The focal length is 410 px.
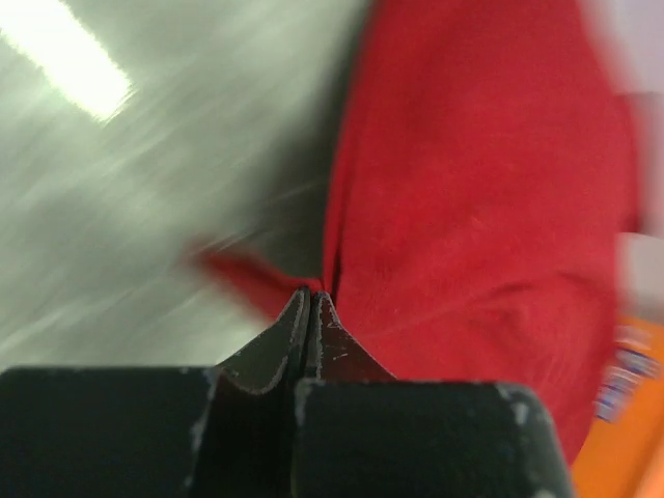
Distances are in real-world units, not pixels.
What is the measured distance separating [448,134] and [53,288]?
0.263 meters

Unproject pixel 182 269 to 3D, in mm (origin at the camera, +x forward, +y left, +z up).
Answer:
(240, 88, -10)

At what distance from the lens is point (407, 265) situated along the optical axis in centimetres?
29.5

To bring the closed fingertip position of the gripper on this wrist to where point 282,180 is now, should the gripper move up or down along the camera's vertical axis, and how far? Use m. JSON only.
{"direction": "up", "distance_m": 0.063}

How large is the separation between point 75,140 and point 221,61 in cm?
8.4

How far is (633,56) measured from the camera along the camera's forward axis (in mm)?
436

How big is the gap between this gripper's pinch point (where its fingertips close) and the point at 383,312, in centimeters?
15.6

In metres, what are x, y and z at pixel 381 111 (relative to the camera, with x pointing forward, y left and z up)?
(0.268, -0.034, 0.093)

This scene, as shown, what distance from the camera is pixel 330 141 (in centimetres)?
27.1

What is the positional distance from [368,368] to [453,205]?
245mm

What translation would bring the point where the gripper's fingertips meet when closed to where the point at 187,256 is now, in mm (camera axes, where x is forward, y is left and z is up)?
(90, 79, 15)

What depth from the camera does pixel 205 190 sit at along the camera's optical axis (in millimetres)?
234

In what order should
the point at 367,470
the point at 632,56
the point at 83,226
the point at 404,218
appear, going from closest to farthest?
the point at 367,470, the point at 83,226, the point at 404,218, the point at 632,56

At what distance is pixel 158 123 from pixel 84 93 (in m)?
0.034

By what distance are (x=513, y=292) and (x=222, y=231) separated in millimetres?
268

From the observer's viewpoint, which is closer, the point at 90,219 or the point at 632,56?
the point at 90,219

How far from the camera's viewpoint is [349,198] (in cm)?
26.9

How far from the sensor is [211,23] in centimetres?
20.8

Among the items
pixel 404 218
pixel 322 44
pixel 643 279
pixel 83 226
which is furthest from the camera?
pixel 643 279

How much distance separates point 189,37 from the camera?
205 mm

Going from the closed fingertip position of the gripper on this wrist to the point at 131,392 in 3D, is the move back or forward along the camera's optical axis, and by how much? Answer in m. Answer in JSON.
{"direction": "back", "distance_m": 0.116}

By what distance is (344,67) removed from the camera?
0.260 m

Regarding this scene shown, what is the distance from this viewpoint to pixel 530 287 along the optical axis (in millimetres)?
380

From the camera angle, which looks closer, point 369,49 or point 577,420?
point 369,49

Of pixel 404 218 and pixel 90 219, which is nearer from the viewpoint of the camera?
pixel 90 219

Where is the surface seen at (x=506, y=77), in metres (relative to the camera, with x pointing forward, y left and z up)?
(0.305, -0.133, 0.132)

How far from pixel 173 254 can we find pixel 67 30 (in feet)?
0.386
